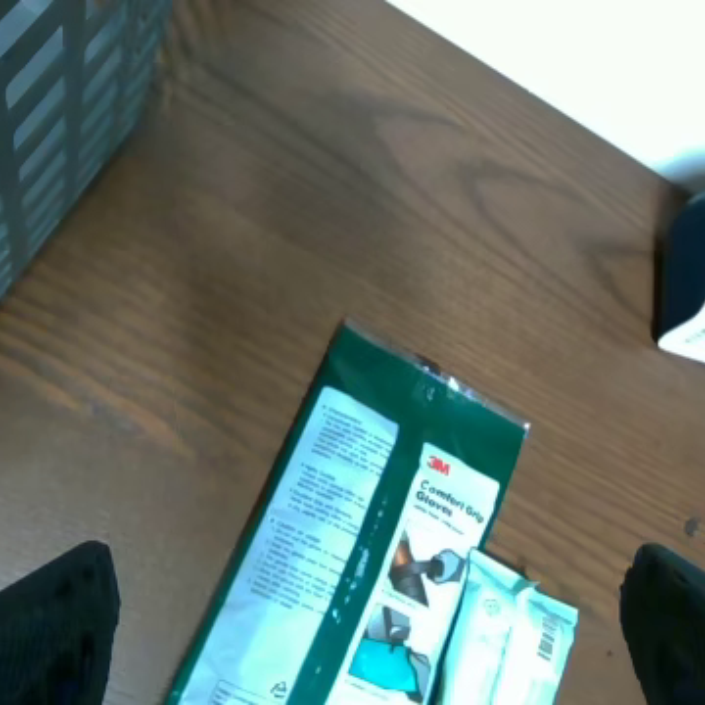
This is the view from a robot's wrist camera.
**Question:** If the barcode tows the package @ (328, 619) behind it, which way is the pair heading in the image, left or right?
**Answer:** Right.

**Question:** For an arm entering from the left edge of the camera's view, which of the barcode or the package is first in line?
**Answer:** The package.

